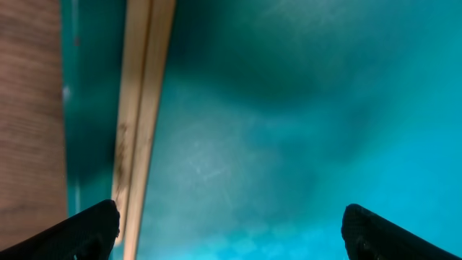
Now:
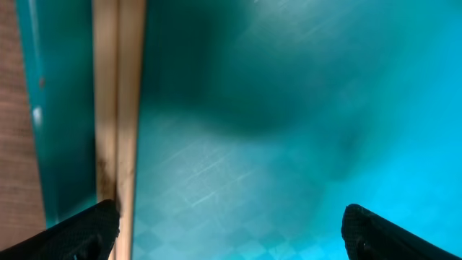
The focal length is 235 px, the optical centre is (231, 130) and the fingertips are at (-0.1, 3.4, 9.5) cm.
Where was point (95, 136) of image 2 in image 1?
[119, 97]
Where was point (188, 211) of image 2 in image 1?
[196, 185]
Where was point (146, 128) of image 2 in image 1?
[168, 96]
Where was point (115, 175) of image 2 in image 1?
[134, 141]
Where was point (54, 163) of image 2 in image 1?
[78, 125]
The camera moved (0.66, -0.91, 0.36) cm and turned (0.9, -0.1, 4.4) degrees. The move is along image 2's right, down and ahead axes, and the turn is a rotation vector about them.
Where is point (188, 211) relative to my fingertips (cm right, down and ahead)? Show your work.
In image 1: (196, 185)
Lens distortion: small
Corrected for the turn = (196, 185) rotated by (-0.9, 0.1, -4.4) degrees = (201, 191)
Parallax in y = 191 - 211 = -20 px
Pixels from centre = 191 - 130 = 61 px
Depth = (focal length * move down - pixels from centre * move ahead) / parallax = (235 * (-0.91) - 61 * 0.36) / (-20) = (-213.85 - 21.96) / (-20) = -235.81 / (-20) = 11.8 cm
Right of the camera = (x - centre x) * depth / focal length = (188 - 231) * 11.8 / 235 = -2.2 cm
Down from the camera = (y - centre y) * depth / focal length = (211 - 130) * 11.8 / 235 = 4.1 cm
From the fingertips = (right, down, depth) - fingertips = (-2.2, 4.1, 11.8) - (-0.1, 3.4, 9.5) = (-2.1, 0.7, 2.3) cm
Is that point where the fingertips would close? no
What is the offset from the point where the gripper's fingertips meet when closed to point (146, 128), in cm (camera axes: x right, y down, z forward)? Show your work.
In image 1: (168, 96)
Lens distortion: small
Corrected for the turn = (168, 96) rotated by (-0.9, 0.1, -4.4) degrees = (166, 105)
Parallax in y = 105 - 128 = -23 px
Pixels from centre = 105 - 130 = -25 px
Depth = (focal length * move down - pixels from centre * move ahead) / parallax = (235 * (-0.91) - (-25) * 0.36) / (-23) = (-213.85 - (-9)) / (-23) = -204.85 / (-23) = 8.9 cm
Right of the camera = (x - centre x) * depth / focal length = (146 - 231) * 8.9 / 235 = -3.2 cm
Down from the camera = (y - centre y) * depth / focal length = (128 - 130) * 8.9 / 235 = -0.1 cm
From the fingertips = (right, down, depth) - fingertips = (-3.2, -0.1, 8.9) - (-0.1, 3.4, 9.5) = (-3.1, -3.5, -0.6) cm
Is that point where the fingertips would close? no
